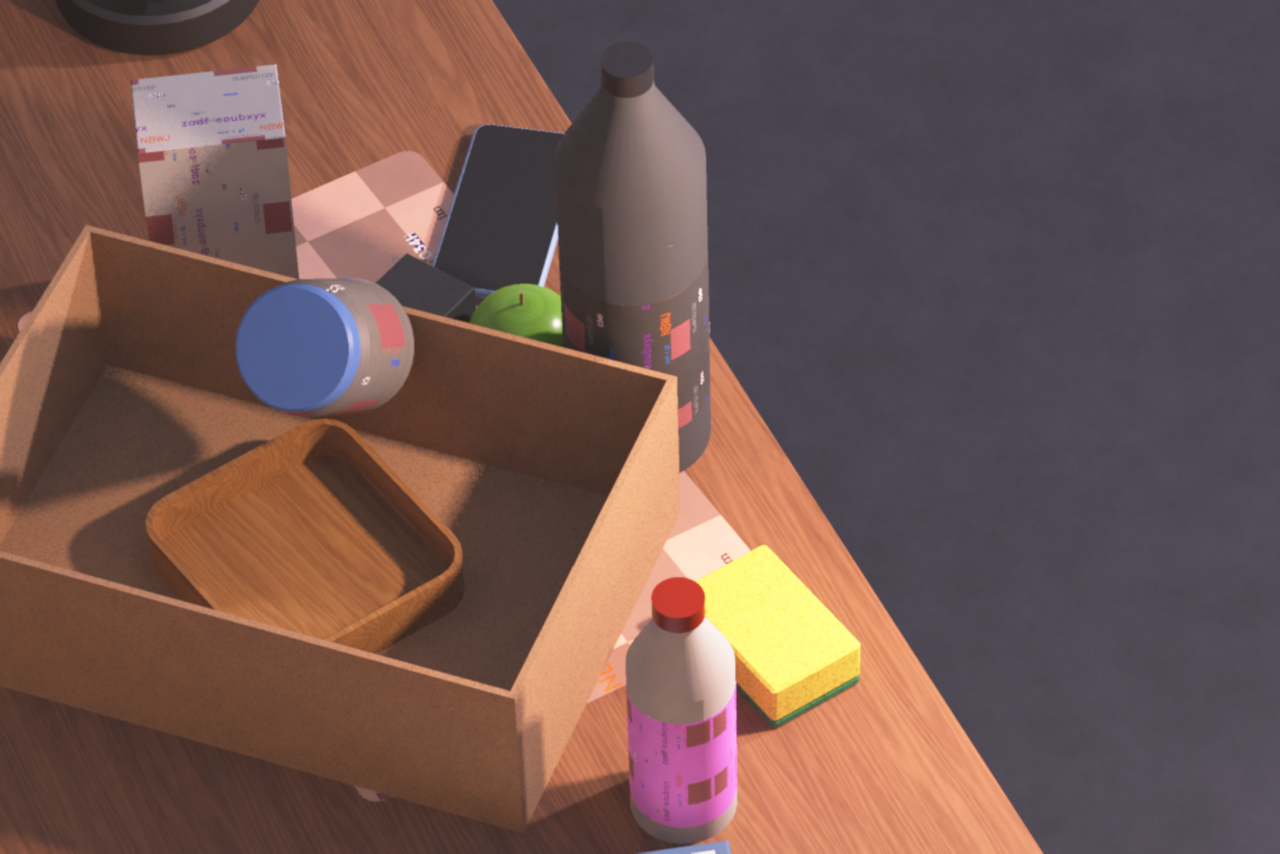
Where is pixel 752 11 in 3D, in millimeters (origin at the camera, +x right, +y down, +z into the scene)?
(98, -362, 4750)

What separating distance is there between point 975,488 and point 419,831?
4.333ft

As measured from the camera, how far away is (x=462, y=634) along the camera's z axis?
3.214m

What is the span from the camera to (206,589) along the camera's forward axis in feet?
10.626

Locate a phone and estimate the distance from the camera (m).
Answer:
(502,211), 3.445 m

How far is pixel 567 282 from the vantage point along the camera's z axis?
320.1cm

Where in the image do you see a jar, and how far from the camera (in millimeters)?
[325,347], 3142 millimeters

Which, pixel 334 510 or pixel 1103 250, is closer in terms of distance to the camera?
pixel 334 510

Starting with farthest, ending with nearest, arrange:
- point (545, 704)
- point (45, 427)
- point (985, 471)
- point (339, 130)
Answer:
point (985, 471)
point (339, 130)
point (45, 427)
point (545, 704)

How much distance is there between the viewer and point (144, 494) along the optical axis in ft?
10.812

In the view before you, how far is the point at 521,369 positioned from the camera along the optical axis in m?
3.230

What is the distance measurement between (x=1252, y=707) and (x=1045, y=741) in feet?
0.539

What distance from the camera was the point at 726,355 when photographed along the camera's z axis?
4.472 meters

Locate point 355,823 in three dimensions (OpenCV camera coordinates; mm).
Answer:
(-163, 227, 3124)

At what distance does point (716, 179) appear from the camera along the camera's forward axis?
181.52 inches

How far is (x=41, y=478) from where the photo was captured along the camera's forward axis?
3.306 m

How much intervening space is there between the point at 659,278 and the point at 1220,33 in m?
1.644

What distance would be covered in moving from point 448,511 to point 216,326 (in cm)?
18.2

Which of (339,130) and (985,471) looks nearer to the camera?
(339,130)
